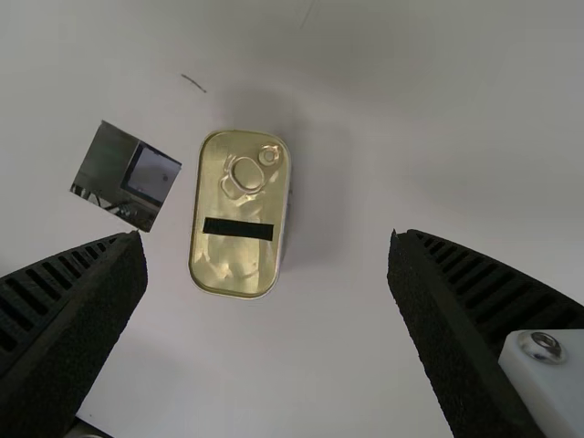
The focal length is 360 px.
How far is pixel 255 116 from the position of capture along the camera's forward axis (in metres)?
0.262

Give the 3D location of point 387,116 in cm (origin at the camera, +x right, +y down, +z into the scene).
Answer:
(6.7, -7.3, 25.5)

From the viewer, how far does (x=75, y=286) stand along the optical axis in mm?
84

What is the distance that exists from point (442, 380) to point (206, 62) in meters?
0.256

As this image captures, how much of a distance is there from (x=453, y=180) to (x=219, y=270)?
0.174 metres

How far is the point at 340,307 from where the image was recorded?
267 millimetres

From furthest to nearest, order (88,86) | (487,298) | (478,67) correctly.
1. (88,86)
2. (478,67)
3. (487,298)

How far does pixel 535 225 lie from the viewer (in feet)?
0.831

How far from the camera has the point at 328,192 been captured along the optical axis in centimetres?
26.2

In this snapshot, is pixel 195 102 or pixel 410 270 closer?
pixel 410 270

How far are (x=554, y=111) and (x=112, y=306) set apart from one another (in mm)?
293

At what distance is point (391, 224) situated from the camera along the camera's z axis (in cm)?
26.0

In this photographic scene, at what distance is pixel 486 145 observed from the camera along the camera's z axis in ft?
0.826

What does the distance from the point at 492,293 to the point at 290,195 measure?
0.626ft

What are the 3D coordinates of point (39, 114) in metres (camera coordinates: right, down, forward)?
(-0.195, -0.080, 0.273)

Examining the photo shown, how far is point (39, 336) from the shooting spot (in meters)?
0.069

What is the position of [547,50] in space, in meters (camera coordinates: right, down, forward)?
(0.176, -0.116, 0.245)

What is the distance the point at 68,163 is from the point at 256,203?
6.50 inches

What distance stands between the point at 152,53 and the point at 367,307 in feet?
0.810

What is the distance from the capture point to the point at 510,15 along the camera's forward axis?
24.5 cm

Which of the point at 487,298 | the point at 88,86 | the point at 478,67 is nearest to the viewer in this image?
the point at 487,298

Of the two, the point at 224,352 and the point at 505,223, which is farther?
the point at 224,352
